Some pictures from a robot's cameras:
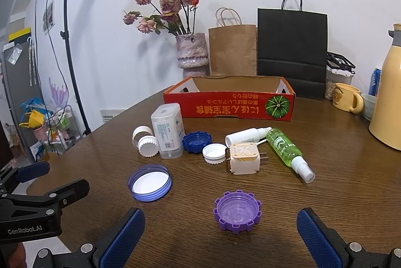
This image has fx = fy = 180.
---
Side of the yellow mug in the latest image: right.
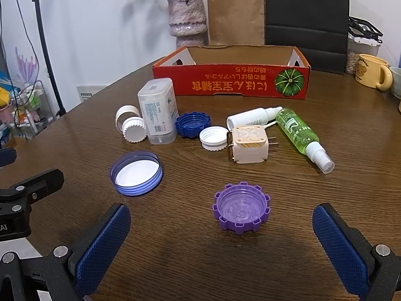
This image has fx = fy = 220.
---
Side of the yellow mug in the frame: right.
